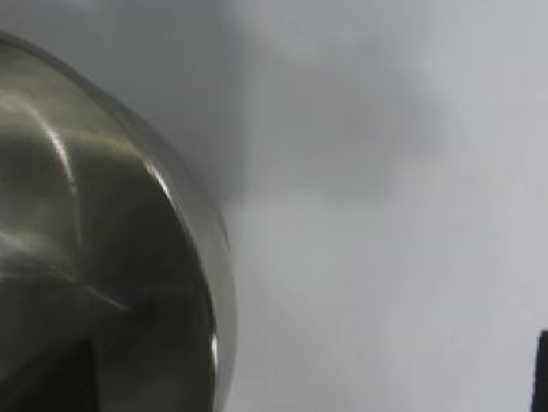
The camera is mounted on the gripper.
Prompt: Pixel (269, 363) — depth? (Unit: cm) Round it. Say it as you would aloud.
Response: thirty-one centimetres

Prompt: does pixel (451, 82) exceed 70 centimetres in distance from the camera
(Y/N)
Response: N

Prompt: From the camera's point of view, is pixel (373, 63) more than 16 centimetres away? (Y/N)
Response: Y

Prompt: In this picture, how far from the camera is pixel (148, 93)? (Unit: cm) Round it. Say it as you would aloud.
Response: thirty-three centimetres

